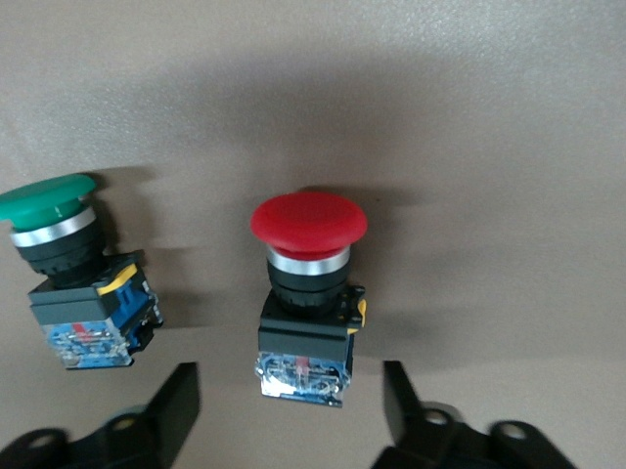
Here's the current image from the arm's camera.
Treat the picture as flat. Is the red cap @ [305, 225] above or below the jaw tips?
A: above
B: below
A: above
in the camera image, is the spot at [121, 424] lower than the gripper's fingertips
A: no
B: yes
B: yes
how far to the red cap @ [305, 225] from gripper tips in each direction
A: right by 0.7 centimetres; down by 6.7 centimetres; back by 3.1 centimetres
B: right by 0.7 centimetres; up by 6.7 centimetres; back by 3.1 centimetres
B: right by 0.7 centimetres; up by 6.7 centimetres; back by 3.1 centimetres
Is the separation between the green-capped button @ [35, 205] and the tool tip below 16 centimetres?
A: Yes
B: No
A: Yes
